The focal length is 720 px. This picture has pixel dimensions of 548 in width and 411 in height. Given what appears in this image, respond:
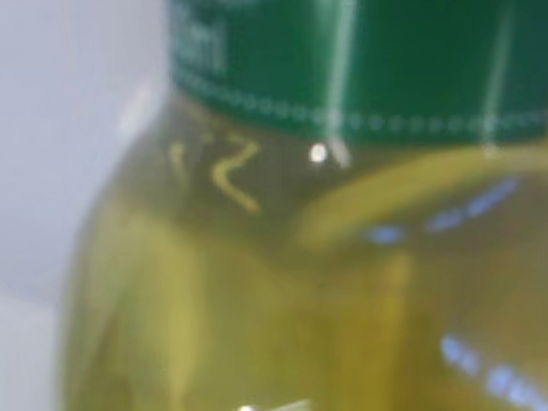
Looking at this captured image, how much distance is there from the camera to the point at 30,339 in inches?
5.04

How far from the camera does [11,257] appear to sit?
12.0 cm

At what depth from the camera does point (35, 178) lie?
4.45 inches

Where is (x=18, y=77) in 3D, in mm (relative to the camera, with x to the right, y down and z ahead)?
(-35, -18, 105)

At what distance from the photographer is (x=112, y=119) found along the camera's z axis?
108 millimetres

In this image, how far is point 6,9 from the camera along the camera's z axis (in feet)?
0.331

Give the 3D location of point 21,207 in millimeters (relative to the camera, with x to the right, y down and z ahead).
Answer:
(-38, 0, 116)

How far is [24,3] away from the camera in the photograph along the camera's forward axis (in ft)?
0.329

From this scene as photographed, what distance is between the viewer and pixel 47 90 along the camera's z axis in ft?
0.348

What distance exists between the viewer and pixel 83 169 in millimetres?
112

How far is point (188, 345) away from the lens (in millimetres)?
120
